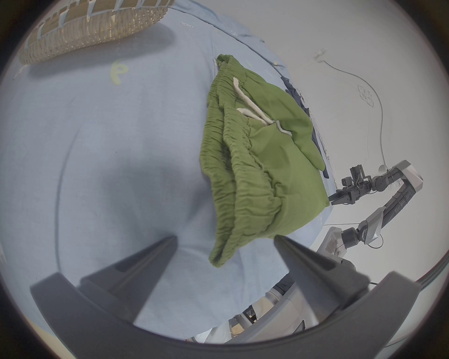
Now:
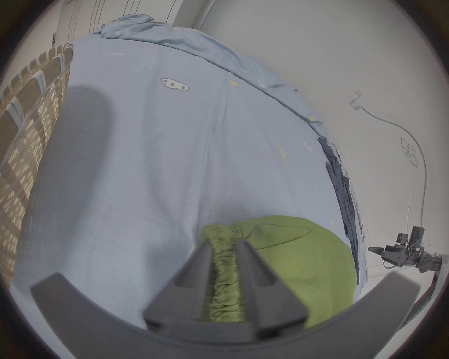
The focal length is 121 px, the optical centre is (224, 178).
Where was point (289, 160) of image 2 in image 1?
[253, 68]
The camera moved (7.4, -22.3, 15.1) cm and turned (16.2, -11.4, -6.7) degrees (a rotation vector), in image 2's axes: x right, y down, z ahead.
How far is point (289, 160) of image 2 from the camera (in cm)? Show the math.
Match in image 1: (253, 68)
Lens distortion: too large to triangulate
Depth ≈ 23.0 cm
